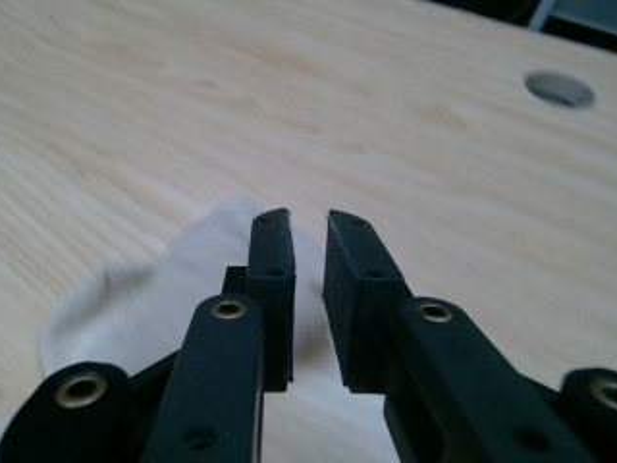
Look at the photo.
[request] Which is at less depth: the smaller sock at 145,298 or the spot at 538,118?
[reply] Should be the smaller sock at 145,298.
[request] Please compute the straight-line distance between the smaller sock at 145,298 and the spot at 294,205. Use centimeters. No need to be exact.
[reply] Roughly 9 centimeters in a straight line.
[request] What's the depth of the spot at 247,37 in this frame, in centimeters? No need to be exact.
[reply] About 34 centimeters from the camera.
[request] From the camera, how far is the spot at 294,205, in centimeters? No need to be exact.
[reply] The spot at 294,205 sits about 23 centimeters away.
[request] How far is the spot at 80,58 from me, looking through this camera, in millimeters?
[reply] Around 305 millimeters.
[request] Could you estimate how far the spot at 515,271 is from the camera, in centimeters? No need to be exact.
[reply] Estimated at 22 centimeters.
